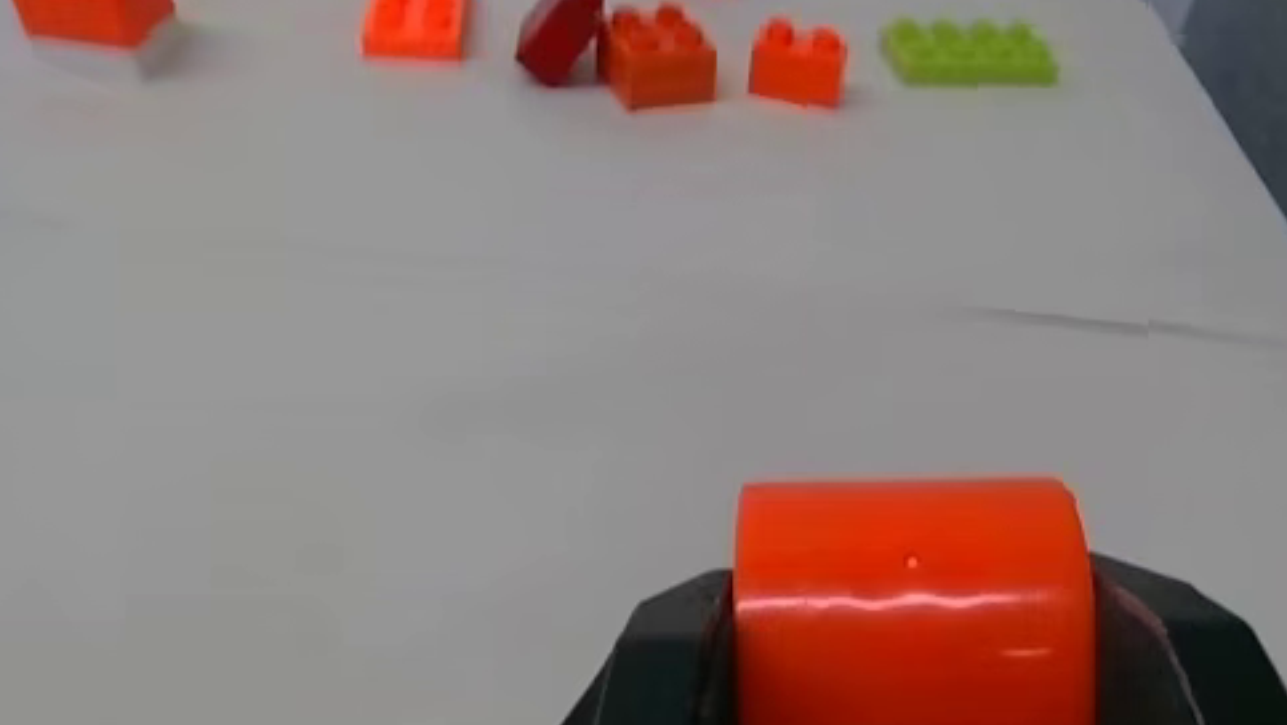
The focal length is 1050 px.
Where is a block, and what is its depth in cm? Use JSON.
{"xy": [798, 65], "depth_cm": 36.7}
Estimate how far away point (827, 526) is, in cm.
9.3
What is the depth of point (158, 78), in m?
0.33
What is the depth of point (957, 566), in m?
0.09
